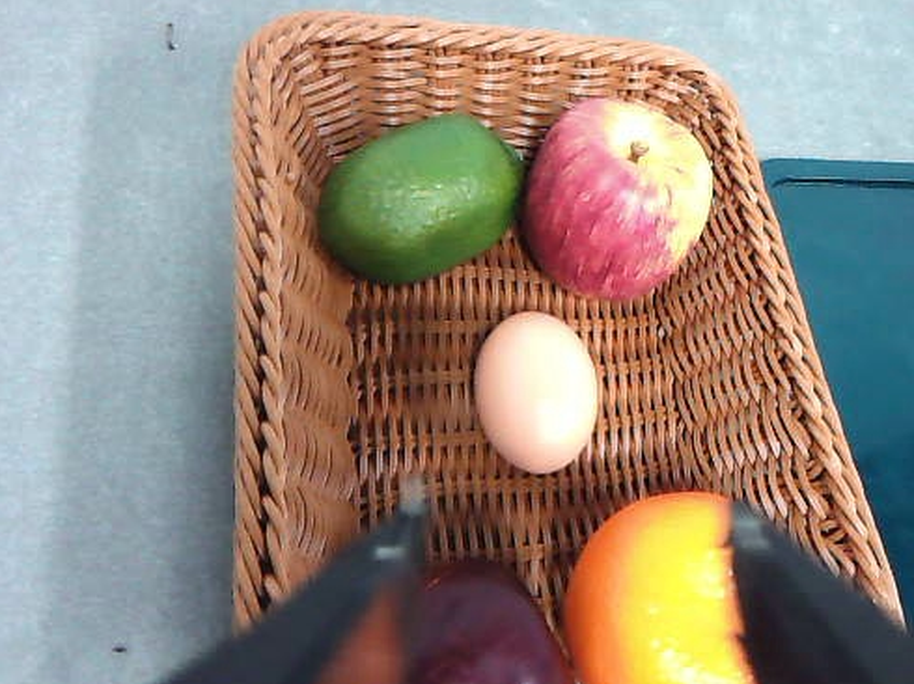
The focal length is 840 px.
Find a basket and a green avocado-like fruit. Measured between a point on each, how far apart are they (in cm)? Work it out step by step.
Basket: pixel (355, 369), depth ≈ 31.3 cm
Green avocado-like fruit: pixel (424, 198), depth ≈ 29.4 cm
Offset in the image plane ≈ 6.7 cm
Depth offset = 31.3 − 29.4 = 1.9 cm
Straight-line distance = √(offset in the image plane² + depth offset²) = √(6.7² + 1.9²) = 7.0 cm
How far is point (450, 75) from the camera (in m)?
0.339
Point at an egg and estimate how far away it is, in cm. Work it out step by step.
Position in the image: (536, 375)
Edges: (536, 314), (536, 472)
Size in pixels = 472 − 314 = 158 px
Physical size ≈ 5.7 cm
Distance = focal length × physical size ÷ size in pixels = 840 × 5.7 ÷ 158 = 30.3 cm
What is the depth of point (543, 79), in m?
0.351
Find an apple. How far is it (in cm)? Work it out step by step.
Position in the image: (620, 183)
Edges: (580, 291), (652, 111)
Size in pixels = √((652 − 580)² + (291 − 111)²) = 194 px
Physical size ≈ 7.5 cm
Distance = focal length × physical size ÷ size in pixels = 840 × 7.5 ÷ 194 = 32.5 cm
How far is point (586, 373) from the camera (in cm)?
30.0
